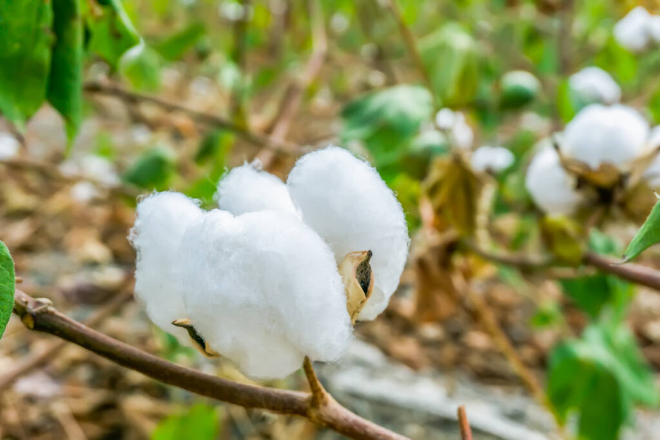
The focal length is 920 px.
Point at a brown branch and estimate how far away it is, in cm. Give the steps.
Pixel: (193, 115)
Opposite edges: (86, 84), (298, 149)
Size in the image = √((298 - 86)² + (149 - 84)²) = 222 px
Real size ≈ 9.0 cm
Depth = focal length × real size / size in the image = 920 × 9.0 / 222 = 37.3 cm
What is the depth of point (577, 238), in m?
0.270
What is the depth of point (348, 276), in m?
0.143
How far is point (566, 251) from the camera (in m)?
0.268
